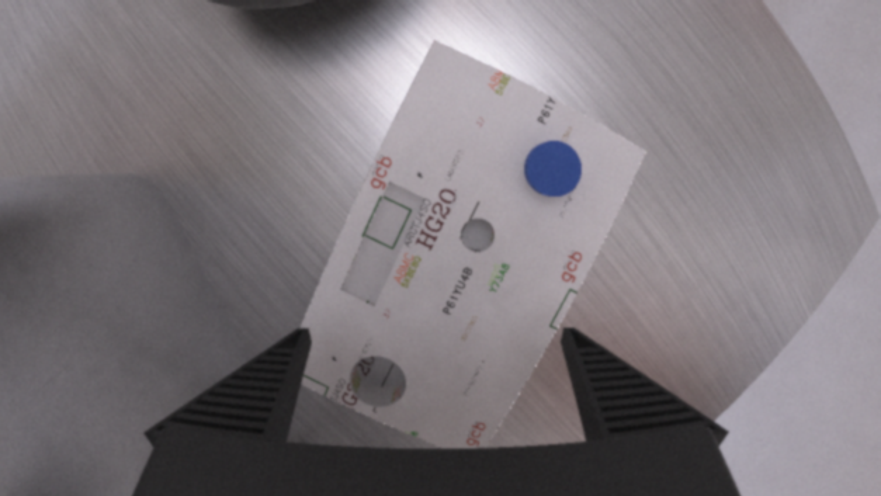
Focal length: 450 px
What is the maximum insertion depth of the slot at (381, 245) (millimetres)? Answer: 4
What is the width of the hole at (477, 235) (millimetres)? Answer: 13
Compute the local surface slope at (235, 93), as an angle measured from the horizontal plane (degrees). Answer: 0
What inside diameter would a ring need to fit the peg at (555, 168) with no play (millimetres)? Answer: 20
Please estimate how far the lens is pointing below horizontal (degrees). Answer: 82
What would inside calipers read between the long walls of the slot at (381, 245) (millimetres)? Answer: 15
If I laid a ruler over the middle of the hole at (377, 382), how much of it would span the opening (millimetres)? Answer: 23
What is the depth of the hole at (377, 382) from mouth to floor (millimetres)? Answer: 20
